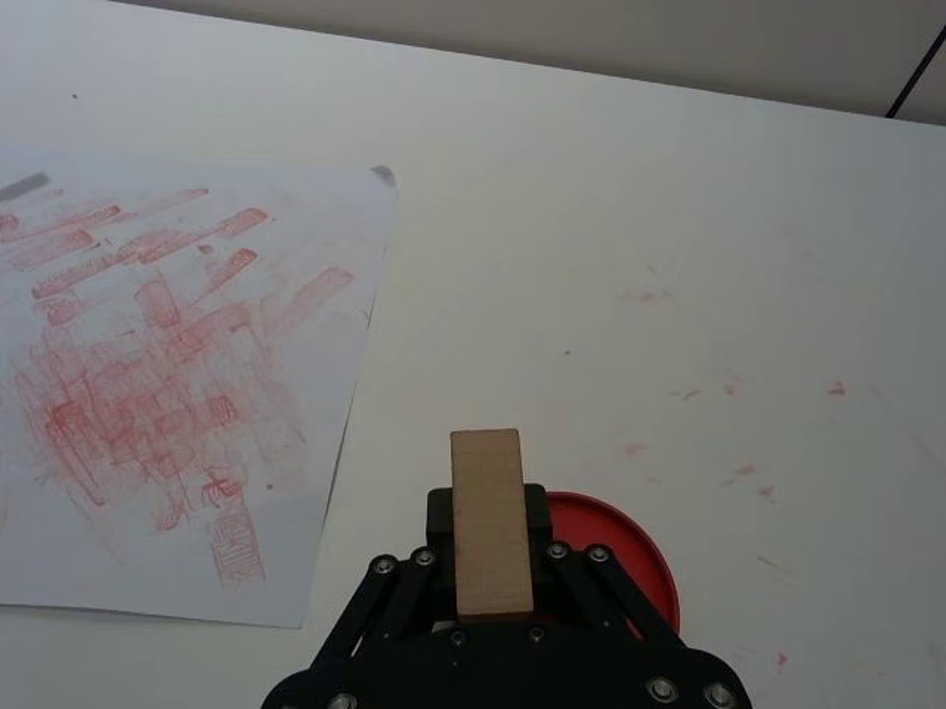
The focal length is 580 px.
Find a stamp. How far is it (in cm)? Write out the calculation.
Pixel: (487, 488)
Opposite edges: (454, 525), (527, 522)
Size in the image = √((527 - 454)² + (525 - 522)²) = 73 px
True size ≈ 1.8 cm
Distance from the camera = focal length · true size / size in the image = 580 · 1.8 / 73 = 14.3 cm
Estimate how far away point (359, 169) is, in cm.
28.2
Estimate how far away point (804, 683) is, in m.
0.17
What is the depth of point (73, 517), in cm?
17.6
